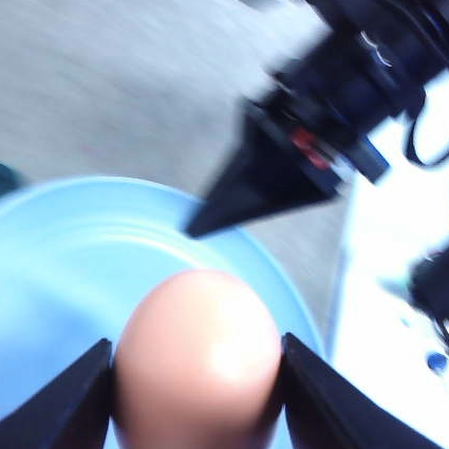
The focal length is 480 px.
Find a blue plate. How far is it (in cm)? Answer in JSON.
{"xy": [43, 273], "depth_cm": 23.9}
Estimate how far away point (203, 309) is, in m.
0.107
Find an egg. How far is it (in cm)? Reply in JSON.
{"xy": [198, 355], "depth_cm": 9.9}
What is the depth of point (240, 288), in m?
0.115
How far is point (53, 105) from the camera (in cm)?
45.4
